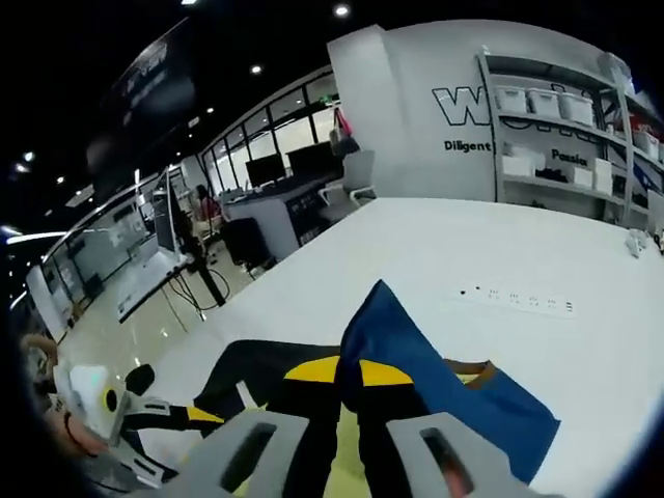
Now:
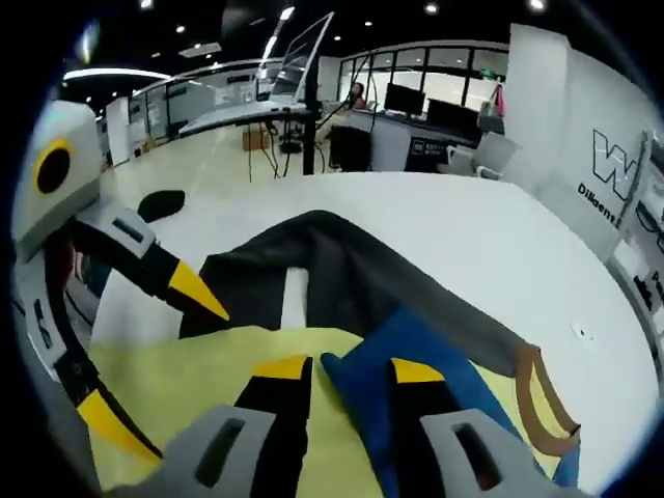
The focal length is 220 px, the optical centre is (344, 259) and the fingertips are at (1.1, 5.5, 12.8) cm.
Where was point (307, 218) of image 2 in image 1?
[230, 351]
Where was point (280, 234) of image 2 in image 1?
[222, 368]
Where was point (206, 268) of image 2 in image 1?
[197, 405]
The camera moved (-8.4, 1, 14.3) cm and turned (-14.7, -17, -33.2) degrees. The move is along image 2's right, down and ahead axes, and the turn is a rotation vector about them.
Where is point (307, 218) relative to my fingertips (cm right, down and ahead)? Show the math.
Match in image 1: (230, 351)
Lens distortion: too large to triangulate
Depth by eye ≈ 22.5 cm
Right of the camera ≈ -3.9 cm
Down from the camera ≈ -4.3 cm
Offset = (right, down, depth) - fingertips = (-3.9, -4.3, 22.5) - (1.1, 5.5, 12.8) = (-5.0, -9.8, 9.7) cm
Is that point where the fingertips would close? no
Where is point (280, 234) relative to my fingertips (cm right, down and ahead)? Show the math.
Match in image 1: (222, 368)
Lens distortion: too large to triangulate
Depth by eye ≈ 21.7 cm
Right of the camera ≈ -6.6 cm
Down from the camera ≈ -2.5 cm
Offset = (right, down, depth) - fingertips = (-6.6, -2.5, 21.7) - (1.1, 5.5, 12.8) = (-7.7, -8.0, 8.9) cm
Is that point where the fingertips would close? no
